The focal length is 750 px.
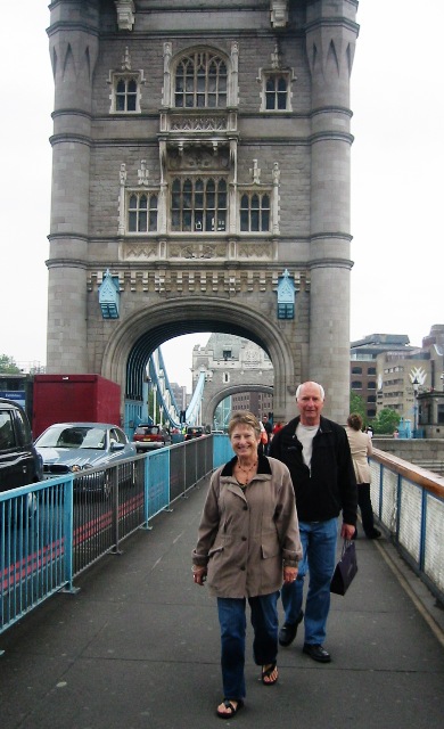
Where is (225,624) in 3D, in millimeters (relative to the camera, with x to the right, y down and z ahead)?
(21, 1380, 3982)

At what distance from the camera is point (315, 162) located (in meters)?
24.9

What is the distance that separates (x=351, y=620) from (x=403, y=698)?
1.61m

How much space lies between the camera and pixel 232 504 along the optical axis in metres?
4.05

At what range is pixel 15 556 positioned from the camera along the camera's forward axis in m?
5.24

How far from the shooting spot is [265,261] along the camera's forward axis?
25047 mm

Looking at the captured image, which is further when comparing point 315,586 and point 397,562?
point 397,562

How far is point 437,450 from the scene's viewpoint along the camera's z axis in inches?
1143

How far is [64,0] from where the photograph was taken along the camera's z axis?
25.2m

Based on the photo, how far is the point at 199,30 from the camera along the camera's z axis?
84.3 feet

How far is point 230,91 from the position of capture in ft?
84.0

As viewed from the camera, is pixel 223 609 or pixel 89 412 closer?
pixel 223 609

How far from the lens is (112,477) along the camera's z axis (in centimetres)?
805

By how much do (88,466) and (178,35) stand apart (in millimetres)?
19209

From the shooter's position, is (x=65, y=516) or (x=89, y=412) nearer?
(x=65, y=516)

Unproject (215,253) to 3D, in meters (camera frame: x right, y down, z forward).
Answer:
(-0.21, -3.74, 25.31)

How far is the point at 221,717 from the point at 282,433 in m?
1.92

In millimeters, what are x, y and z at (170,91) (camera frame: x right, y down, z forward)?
(-1767, -9299, 25609)

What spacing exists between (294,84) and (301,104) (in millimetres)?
705

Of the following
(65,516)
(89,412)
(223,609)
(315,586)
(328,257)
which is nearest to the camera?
(223,609)

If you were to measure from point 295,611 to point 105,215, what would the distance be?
71.6ft

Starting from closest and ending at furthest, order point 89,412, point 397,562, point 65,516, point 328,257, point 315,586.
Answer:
point 315,586 < point 65,516 < point 397,562 < point 89,412 < point 328,257

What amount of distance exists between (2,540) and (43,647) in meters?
0.75
